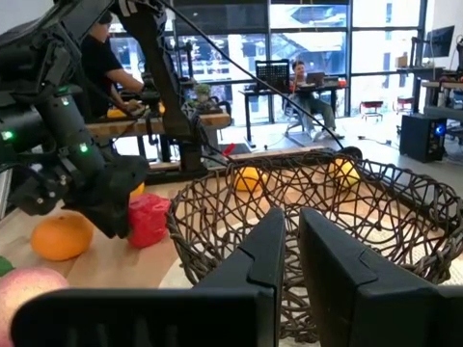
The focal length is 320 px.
### Which border of the frame, left or right, lies nearest the pink fruit located at column 25, row 283?
left

### A crop window starts centred on the image; to move it farther from the basket located at column 398, row 210, should it slide right or left?
left

